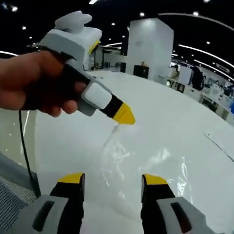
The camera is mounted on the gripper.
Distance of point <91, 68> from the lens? approximately 5.200 m
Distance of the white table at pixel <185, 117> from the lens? approximately 0.442 m
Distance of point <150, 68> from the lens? approximately 2.239 m
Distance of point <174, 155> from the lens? approximately 0.238 m
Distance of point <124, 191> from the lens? approximately 0.157 m
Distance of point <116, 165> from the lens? approximately 0.208 m
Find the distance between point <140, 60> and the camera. approximately 2.360 m
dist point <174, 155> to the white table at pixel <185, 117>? approximately 0.299 m
